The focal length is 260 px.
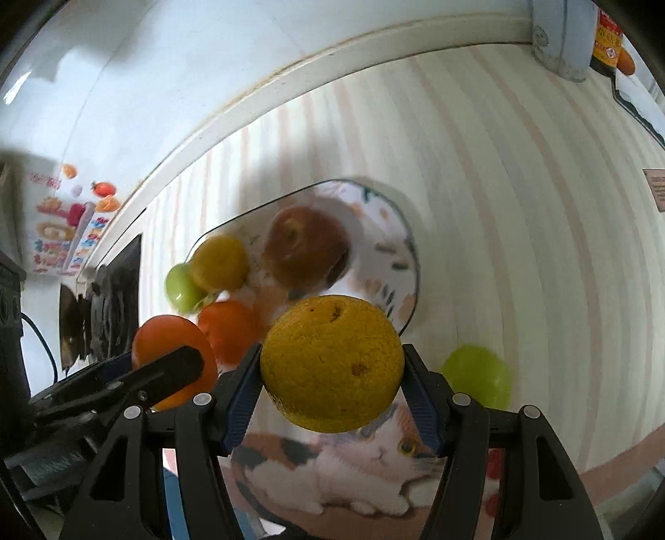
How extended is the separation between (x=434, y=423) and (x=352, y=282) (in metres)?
0.15

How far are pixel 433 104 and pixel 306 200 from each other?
16.3 centimetres

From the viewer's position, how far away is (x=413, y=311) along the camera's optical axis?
0.531 feet

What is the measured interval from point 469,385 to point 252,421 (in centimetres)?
22.9

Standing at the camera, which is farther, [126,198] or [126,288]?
[126,288]

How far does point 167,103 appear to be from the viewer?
0.23 metres

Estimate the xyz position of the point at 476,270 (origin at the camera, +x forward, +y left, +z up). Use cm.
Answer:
(17.2, -11.1, 0.9)

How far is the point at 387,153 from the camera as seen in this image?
21.2 centimetres

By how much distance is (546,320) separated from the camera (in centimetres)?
14.2

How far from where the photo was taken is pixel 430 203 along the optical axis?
0.19 m

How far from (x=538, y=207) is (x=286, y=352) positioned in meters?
0.21

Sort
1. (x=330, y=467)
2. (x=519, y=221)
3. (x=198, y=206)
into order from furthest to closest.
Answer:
(x=198, y=206)
(x=330, y=467)
(x=519, y=221)

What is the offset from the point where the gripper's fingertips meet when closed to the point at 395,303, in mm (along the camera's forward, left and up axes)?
(51, -45, 21)

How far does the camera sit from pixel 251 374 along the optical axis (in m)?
0.09

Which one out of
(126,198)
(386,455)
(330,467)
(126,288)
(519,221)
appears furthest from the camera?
(126,288)

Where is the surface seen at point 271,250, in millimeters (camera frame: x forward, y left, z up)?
(178, 42, 22)

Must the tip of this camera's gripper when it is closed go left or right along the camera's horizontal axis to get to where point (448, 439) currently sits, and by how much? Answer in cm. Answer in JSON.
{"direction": "right", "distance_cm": 3.3}

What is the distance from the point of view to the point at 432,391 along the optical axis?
7.7 centimetres

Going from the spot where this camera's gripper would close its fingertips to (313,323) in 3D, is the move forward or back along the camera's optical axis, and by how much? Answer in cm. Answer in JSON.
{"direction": "back", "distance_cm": 3.8}

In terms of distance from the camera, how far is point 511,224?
0.16 metres

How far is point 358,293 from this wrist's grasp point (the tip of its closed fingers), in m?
0.08

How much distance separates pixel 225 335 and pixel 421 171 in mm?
220

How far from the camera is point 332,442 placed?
8.09 inches

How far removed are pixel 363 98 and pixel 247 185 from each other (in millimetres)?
171

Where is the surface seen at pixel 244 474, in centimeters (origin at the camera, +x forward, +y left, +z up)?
(24.9, 11.2, -24.8)

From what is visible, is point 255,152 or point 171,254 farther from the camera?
point 171,254

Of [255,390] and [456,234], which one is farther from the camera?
[456,234]
